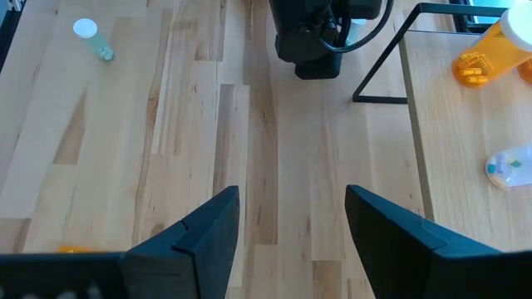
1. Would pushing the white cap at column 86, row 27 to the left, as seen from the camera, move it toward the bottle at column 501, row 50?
no
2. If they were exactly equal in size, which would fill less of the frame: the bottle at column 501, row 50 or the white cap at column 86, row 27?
the white cap
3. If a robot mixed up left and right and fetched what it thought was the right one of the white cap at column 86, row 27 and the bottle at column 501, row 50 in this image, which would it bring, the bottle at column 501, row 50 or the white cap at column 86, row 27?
the white cap
